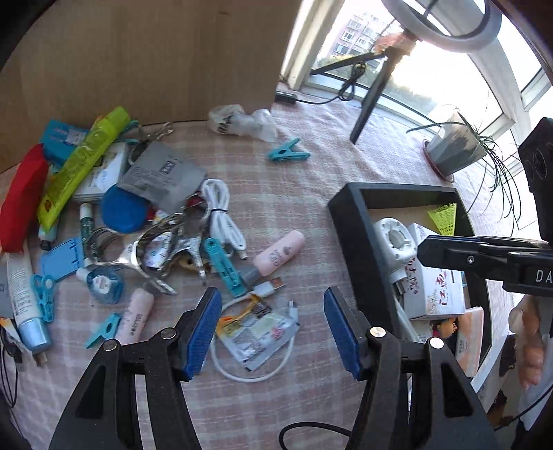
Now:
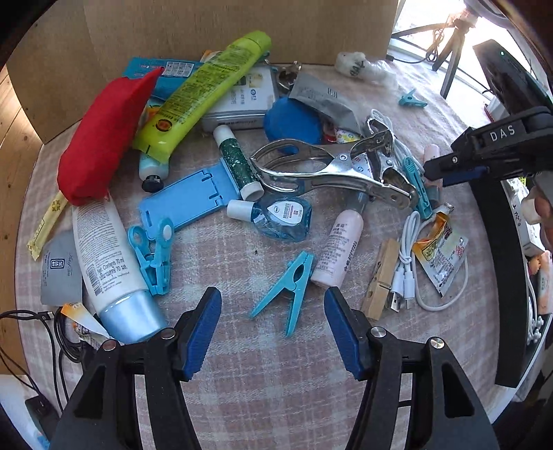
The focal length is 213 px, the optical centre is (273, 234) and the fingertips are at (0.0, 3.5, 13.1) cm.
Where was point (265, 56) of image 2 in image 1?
[133, 126]
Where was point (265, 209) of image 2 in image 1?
[92, 279]
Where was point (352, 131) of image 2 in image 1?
[166, 212]
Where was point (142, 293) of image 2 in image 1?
[39, 319]
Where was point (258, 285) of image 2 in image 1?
[93, 328]
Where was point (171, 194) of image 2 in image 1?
[54, 255]
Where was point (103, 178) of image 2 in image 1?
[17, 239]
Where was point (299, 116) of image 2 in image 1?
[122, 202]
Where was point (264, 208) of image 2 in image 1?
[92, 278]
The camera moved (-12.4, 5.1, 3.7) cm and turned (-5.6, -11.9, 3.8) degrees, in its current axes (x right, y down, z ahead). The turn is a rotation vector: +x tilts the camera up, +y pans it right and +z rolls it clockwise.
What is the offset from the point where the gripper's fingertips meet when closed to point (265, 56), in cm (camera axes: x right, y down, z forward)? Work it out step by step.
In image 1: (133, 126)
Lens distortion: too large to triangulate
Depth ≈ 16.6 cm
Right of the camera ≈ -0.8 cm
Down from the camera ≈ -18.7 cm
Offset = (right, down, depth) − fingertips = (-0.8, -18.7, 16.6) − (0.0, 3.5, 13.1) = (-0.8, -22.2, 3.5) cm
Between the fingers? no
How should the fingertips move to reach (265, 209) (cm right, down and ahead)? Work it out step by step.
In image 1: (92, 279)
Lens distortion: too large to triangulate
Depth ≈ 13.4 cm
Right of the camera = (x − centre x) × depth / focal length = (265 − 273) × 13.4 / 213 = -0.5 cm
Down from the camera = (y − centre y) × depth / focal length = (209 − 234) × 13.4 / 213 = -1.6 cm
Offset = (right, down, depth) − fingertips = (-0.5, -1.6, 13.4) − (0.0, 3.5, 13.1) = (-0.5, -5.1, 0.3) cm
Between the fingers? no
